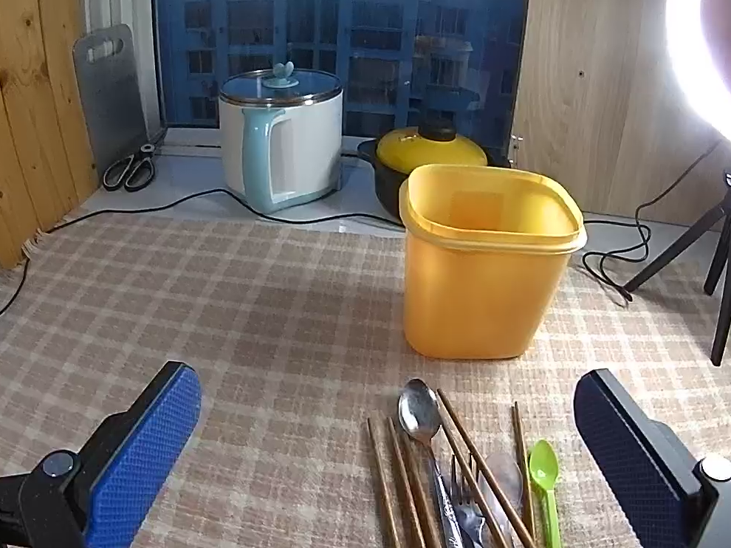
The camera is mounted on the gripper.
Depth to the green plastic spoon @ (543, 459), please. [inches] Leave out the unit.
11.9
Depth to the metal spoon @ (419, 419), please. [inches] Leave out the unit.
13.1
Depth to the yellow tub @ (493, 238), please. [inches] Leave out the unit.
12.1
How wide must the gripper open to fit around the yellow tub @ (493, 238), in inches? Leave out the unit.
5.0
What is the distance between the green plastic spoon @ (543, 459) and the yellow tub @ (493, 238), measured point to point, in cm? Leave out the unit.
17.4
